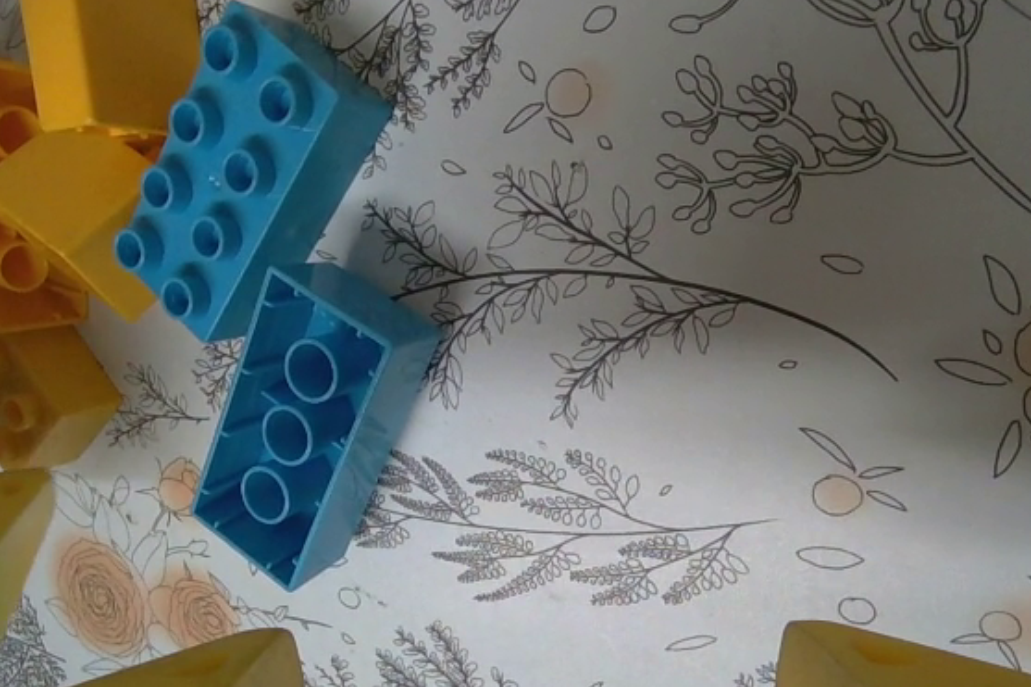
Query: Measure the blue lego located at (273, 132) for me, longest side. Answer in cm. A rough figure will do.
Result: 6
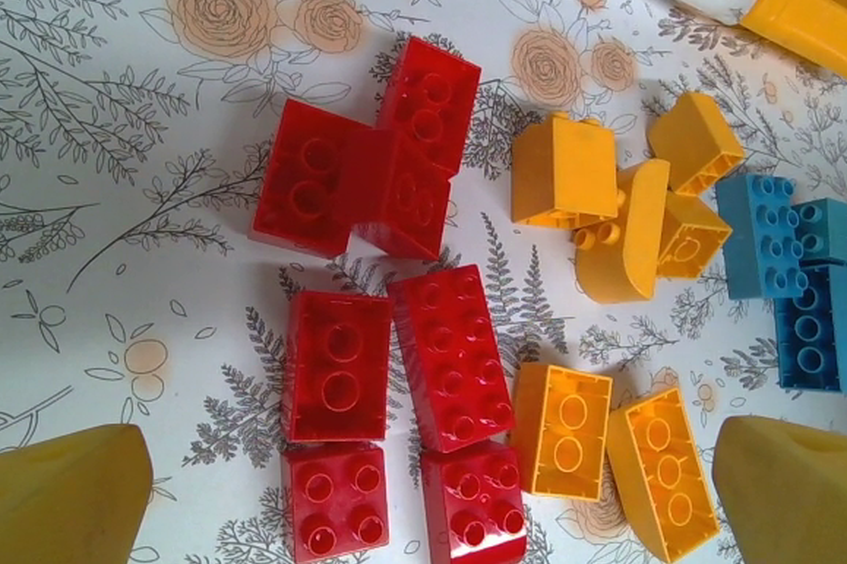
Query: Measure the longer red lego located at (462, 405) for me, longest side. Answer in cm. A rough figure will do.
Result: 6
